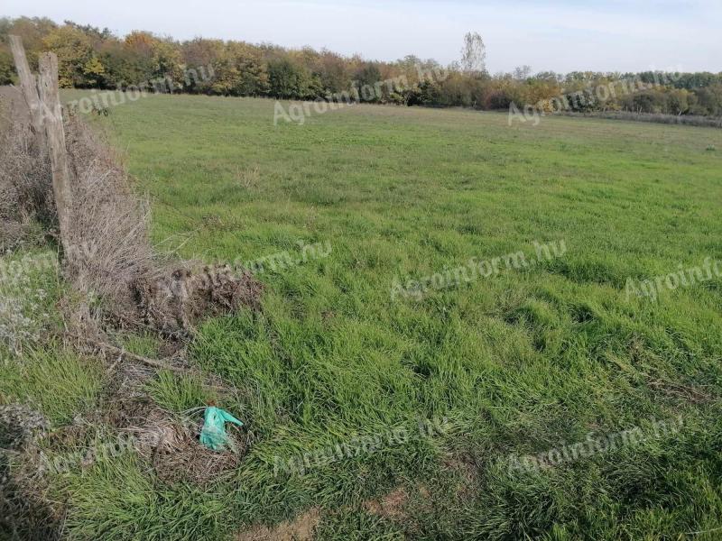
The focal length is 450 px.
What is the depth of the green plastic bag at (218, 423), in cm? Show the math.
Opposite edges: (227, 411), (205, 446)
Physical size ≈ 28.1 cm
Size in pixels = √((227 − 205)² + (446 − 411)²) = 41 px
Depth = focal length × physical size ÷ size in pixels = 450 × 28.1 ÷ 41 = 308.4 cm
